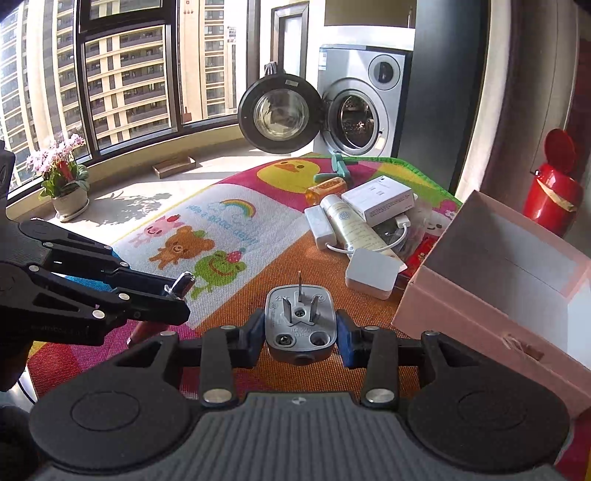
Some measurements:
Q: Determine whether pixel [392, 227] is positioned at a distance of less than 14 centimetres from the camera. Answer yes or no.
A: no
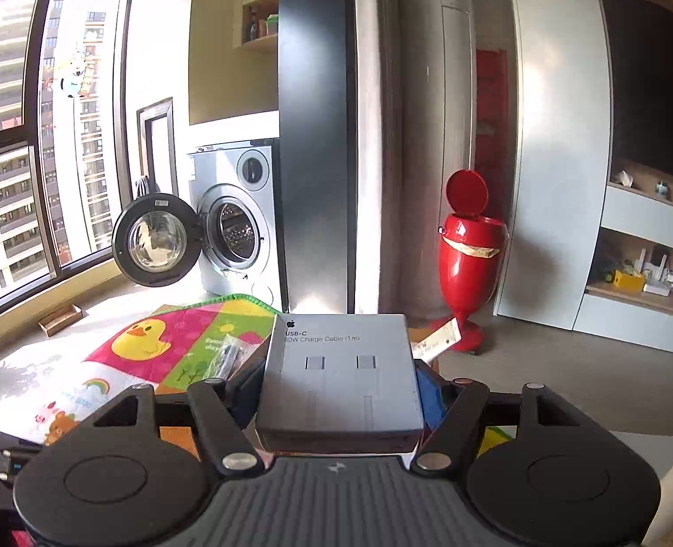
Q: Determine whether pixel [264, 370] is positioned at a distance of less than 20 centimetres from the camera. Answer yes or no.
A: yes
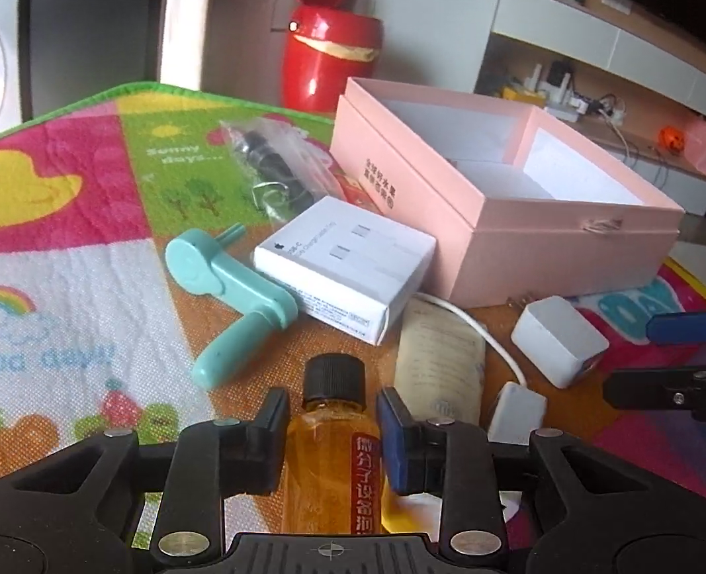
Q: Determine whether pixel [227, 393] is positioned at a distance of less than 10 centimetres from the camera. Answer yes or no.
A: no
